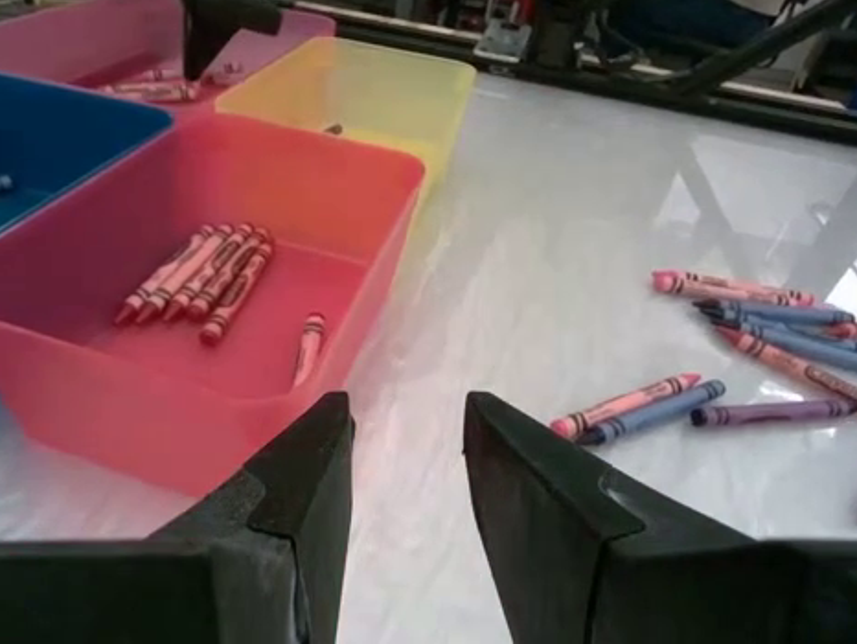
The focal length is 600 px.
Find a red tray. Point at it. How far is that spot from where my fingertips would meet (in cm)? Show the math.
Where the fingertips would meet: pixel (408, 423), depth: about 11.0 cm
Red tray: pixel (37, 341), depth: about 17.2 cm
Forward = object depth - fingertip depth = 17.2 - 11.0 = 6.2 cm
Right of the fingertips: about -10.2 cm
Down from the fingertips: about -1.3 cm
Straight-line distance = sqrt(forward^2 + right^2 + down^2) = sqrt(6.2^2 + (-10.2)^2 + (-1.3)^2) = 12.0 cm
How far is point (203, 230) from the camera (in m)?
0.331
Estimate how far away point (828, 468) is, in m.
0.254
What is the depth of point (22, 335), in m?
0.172
